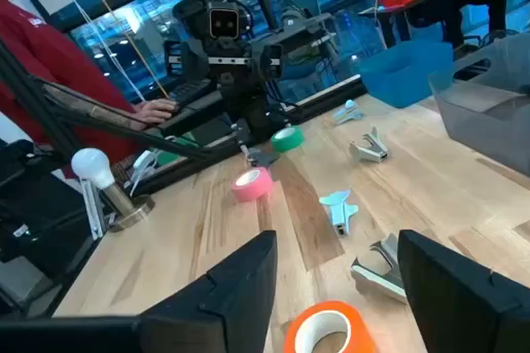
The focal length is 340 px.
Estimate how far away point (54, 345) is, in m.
0.036
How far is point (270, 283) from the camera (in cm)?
9.3
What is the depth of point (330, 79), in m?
3.636
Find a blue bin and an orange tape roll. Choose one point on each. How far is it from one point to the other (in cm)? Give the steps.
Blue bin: at (397, 60), depth ≈ 72.1 cm
Orange tape roll: at (330, 317), depth ≈ 25.3 cm
Difference in the image plane ≈ 41.0 cm
Depth difference = 72.1 − 25.3 = 46.8 cm
Distance = √(difference in the image plane² + depth difference²) = √(41.0² + 46.8²) = 62.2 cm
